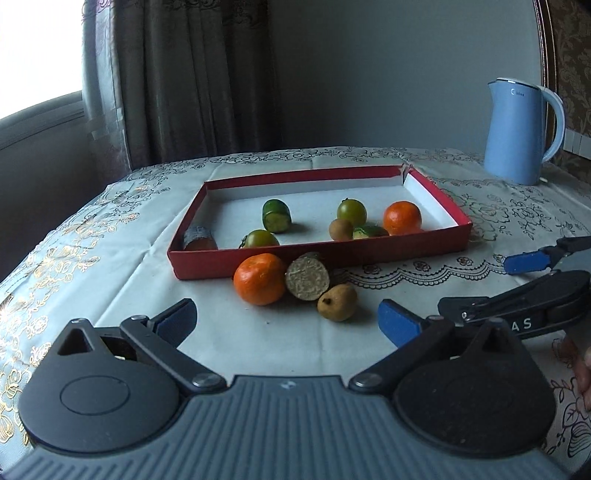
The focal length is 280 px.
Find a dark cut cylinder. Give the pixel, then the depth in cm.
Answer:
(307, 276), 20.7 cm

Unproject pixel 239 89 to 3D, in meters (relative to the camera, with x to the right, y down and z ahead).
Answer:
(-0.223, -0.653, 1.110)

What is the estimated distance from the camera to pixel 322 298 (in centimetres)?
20.1

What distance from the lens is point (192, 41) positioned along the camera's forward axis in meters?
0.74

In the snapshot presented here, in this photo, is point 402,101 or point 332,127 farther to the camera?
point 332,127

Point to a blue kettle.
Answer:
(517, 133)

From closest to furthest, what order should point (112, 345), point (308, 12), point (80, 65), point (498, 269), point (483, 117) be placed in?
1. point (112, 345)
2. point (498, 269)
3. point (80, 65)
4. point (483, 117)
5. point (308, 12)

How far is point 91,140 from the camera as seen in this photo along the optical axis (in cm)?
66.2

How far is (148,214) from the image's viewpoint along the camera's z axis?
398 mm

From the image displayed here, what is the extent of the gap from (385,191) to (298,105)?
3.399 feet

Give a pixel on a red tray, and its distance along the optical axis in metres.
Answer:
(369,253), 0.250 metres

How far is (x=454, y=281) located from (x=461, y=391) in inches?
8.36

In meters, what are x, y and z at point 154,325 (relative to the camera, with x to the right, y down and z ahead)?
(-0.053, 0.036, 0.097)

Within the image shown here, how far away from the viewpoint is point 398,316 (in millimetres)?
115

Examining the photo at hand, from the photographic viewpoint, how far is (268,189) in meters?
0.41

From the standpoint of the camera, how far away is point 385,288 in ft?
0.76

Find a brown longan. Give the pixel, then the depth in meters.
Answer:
(340,229), 0.284 meters

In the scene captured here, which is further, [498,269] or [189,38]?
[189,38]

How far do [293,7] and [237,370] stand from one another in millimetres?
1462

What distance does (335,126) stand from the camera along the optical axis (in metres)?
1.23

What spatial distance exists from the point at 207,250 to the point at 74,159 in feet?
2.50
